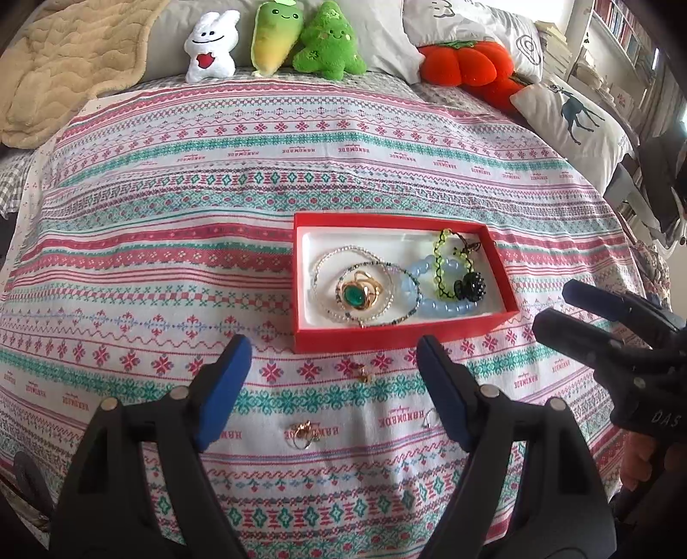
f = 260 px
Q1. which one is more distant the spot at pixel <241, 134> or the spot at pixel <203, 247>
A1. the spot at pixel <241, 134>

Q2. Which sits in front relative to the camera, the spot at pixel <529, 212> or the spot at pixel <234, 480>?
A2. the spot at pixel <234, 480>

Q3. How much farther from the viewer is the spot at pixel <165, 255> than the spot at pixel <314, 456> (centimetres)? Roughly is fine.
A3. 5 cm

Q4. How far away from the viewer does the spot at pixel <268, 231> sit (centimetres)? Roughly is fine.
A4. 24 cm

